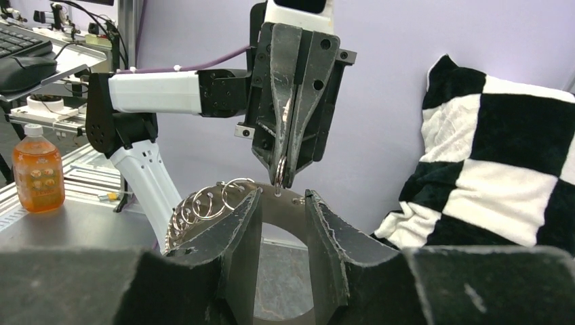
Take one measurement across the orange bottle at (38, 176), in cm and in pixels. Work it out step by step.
Real size ≈ 20.3 cm
Endpoints: (32, 124), (43, 211)
Apparent size = √((43 - 32)² + (211 - 124)²) = 88 px
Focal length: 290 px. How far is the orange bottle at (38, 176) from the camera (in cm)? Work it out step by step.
Depth = focal length × real size / apparent size = 290 × 20.3 / 88 = 66.9 cm
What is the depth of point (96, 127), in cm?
45.2
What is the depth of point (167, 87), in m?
0.384
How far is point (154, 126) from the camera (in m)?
0.505
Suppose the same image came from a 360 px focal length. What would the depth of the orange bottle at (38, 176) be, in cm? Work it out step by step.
Depth = focal length × real size / apparent size = 360 × 20.3 / 88 = 83.0 cm
